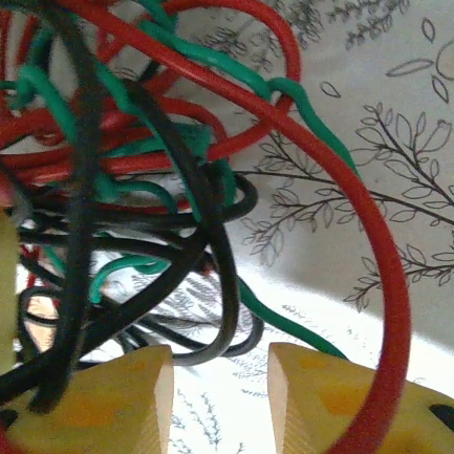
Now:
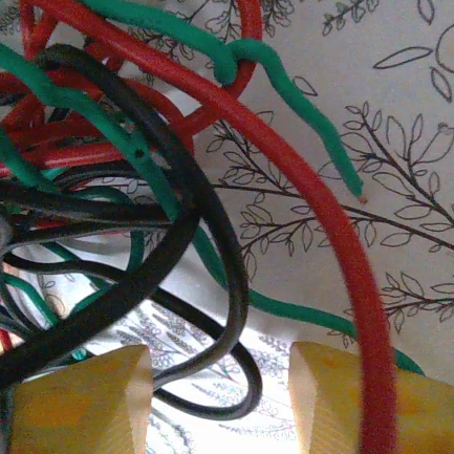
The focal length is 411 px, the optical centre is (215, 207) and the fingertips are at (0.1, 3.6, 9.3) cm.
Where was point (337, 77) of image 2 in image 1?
[356, 82]
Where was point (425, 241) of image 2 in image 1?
[426, 217]
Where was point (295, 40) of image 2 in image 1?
[323, 52]
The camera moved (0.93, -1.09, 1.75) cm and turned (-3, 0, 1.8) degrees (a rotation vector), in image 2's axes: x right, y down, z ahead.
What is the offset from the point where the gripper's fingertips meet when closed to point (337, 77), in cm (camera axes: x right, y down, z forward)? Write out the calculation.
Match in image 1: (356, 82)
Lens distortion: small
With the camera's turn undone = (356, 82) rotated by (3, 0, -1.8) degrees = (354, 54)
Shift in y = 54 - 77 = -23 px
Pixels from centre = 54 - 207 = -153 px
Depth = (focal length · move down - pixels from centre · move ahead) / shift = (411 · (-1.09) - (-153) · 1.75) / (-23) = (-447.99 - (-267.75)) / (-23) = -180.24 / (-23) = 7.8 cm
Right of the camera = (x - centre x) · depth / focal length = (337 - 215) · 7.8 / 411 = 2.3 cm
Down from the camera = (y - centre y) · depth / focal length = (77 - 207) · 7.8 / 411 = -2.5 cm
Offset = (right, down, depth) - fingertips = (2.3, -2.5, 7.8) - (0.1, 3.6, 9.3) = (2.2, -6.1, -1.5) cm
Is that point where the fingertips would close? no
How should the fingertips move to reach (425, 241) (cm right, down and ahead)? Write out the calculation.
Match in image 1: (426, 217)
Lens distortion: small
With the camera's turn undone = (426, 217) rotated by (3, 0, -1.8) degrees = (426, 189)
Shift in y = 189 - 241 = -52 px
Pixels from centre = 189 - 207 = -18 px
Depth = (focal length · move down - pixels from centre · move ahead) / shift = (411 · (-1.09) - (-18) · 1.75) / (-52) = (-447.99 - (-31.5)) / (-52) = -416.49 / (-52) = 8.0 cm
Right of the camera = (x - centre x) · depth / focal length = (425 - 215) · 8.0 / 411 = 4.1 cm
Down from the camera = (y - centre y) · depth / focal length = (241 - 207) · 8.0 / 411 = 0.7 cm
Offset = (right, down, depth) - fingertips = (4.1, 0.7, 8.0) - (0.1, 3.6, 9.3) = (4.0, -2.9, -1.3) cm
Is that point where the fingertips would close? no
